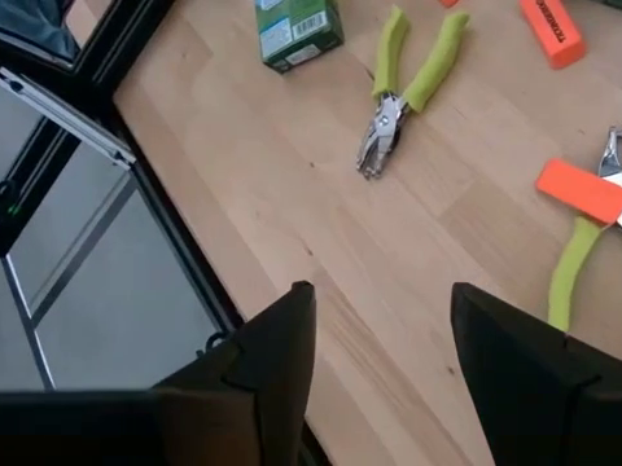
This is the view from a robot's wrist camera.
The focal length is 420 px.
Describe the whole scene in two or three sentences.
A light wooden tabletop holds hand tools with yellow-green handles, a few orange blocks and a green box. Two dark gripper fingers reach in from the bottom of the view. On the left, beyond the table's edge, there are black and silver frame rails and a grey surface.
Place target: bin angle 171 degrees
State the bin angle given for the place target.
171 degrees
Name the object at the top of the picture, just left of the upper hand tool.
It is a small green box with a barcode on it.
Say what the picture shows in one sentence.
A robot gripper is held over a wooden table with green-handled hand tools, orange blocks and a green box on it.
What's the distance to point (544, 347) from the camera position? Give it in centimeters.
Its depth is about 6.7 cm.
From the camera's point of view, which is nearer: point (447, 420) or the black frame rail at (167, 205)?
Should be point (447, 420).
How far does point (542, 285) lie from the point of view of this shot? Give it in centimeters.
Point (542, 285) sits about 25.5 cm away.
